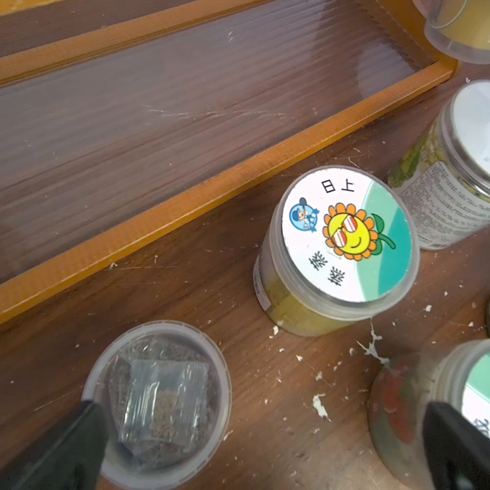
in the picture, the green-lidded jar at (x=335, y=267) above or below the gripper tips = Above
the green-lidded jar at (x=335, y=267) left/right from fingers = Right by 4.0 cm
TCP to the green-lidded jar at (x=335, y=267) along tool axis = 8.3 cm
